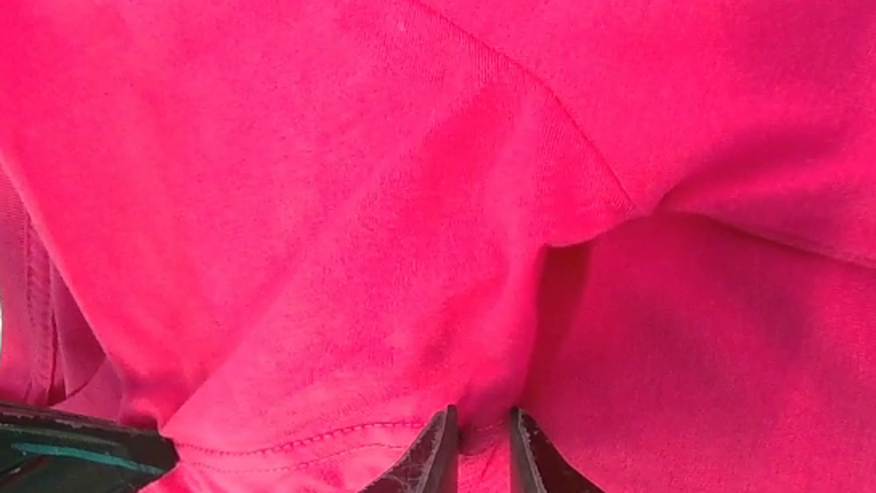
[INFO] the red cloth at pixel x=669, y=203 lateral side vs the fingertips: Right.
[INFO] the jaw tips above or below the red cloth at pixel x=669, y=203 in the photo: Below.
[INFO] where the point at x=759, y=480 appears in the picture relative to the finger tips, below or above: Below.
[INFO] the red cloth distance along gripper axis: 2 centimeters.
